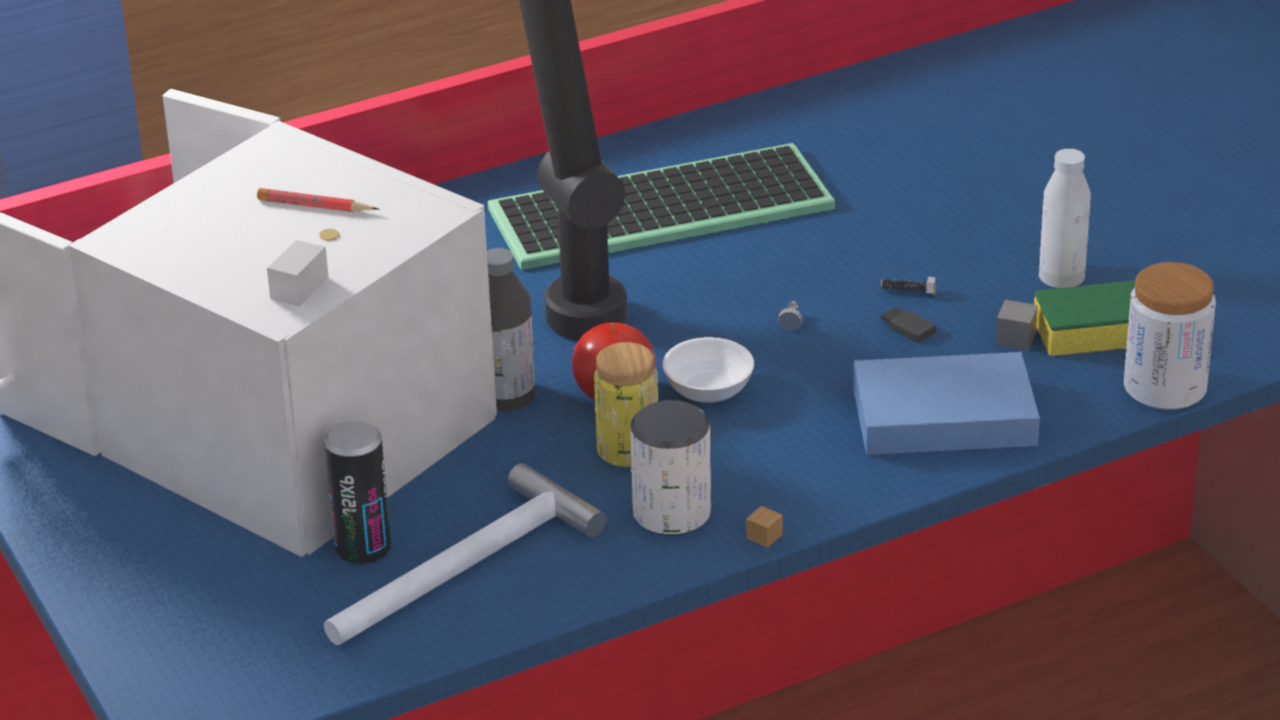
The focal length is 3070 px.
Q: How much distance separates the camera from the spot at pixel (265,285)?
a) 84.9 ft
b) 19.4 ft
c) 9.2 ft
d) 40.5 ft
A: c
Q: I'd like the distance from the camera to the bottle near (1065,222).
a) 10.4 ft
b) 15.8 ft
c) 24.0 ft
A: a
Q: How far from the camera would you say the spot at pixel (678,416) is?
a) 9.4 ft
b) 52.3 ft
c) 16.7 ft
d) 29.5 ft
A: a
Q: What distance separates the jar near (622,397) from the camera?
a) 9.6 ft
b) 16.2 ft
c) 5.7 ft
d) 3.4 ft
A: a
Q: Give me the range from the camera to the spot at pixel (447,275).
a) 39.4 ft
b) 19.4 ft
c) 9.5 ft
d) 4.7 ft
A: c
